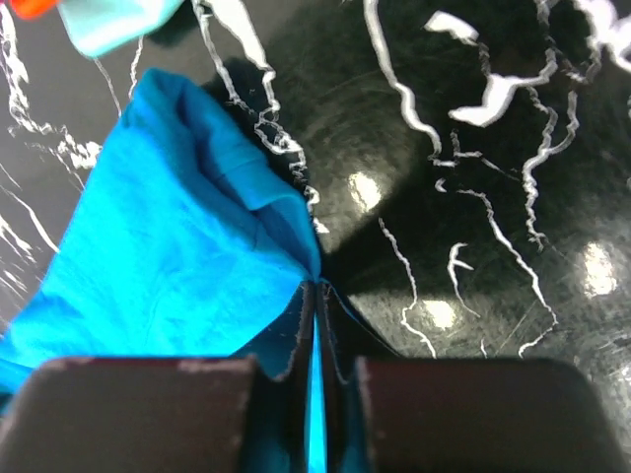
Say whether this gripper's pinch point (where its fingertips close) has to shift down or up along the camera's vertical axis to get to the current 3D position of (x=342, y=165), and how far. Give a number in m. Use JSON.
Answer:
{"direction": "up", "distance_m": 0.044}

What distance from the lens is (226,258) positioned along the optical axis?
5.96 inches

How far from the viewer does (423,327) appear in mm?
140

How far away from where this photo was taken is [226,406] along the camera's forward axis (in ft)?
0.104

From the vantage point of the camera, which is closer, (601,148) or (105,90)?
(601,148)

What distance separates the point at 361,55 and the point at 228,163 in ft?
0.186

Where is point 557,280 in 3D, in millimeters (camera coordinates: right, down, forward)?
(69, 11, 111)

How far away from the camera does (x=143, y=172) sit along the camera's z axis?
0.146 meters

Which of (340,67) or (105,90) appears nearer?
(340,67)

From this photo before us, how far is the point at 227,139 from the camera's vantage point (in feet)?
0.435

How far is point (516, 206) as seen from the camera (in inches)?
4.20

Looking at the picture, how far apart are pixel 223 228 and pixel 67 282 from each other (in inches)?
5.50

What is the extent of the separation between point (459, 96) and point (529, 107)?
0.056 feet

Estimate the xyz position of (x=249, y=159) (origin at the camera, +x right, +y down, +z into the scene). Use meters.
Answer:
(-0.024, -0.028, 0.133)

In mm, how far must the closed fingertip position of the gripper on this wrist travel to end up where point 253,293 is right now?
27

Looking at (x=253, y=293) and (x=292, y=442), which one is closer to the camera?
(x=292, y=442)

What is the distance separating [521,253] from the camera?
112mm

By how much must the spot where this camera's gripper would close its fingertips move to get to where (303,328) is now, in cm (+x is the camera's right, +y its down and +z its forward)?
(-0.2, 0.3, -5.2)

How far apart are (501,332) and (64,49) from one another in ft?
0.654

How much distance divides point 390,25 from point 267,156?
5.8cm

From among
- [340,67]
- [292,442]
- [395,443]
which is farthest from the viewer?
[340,67]

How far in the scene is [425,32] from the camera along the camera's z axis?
97mm

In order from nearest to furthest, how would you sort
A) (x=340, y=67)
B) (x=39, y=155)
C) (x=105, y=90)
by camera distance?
(x=340, y=67), (x=105, y=90), (x=39, y=155)

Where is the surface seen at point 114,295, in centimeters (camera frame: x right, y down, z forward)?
(-10.9, 2.9, 20.4)

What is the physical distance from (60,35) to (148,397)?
0.179 m

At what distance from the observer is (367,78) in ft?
0.356

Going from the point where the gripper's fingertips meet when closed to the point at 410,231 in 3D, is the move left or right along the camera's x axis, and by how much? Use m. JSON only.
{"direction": "right", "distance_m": 0.031}
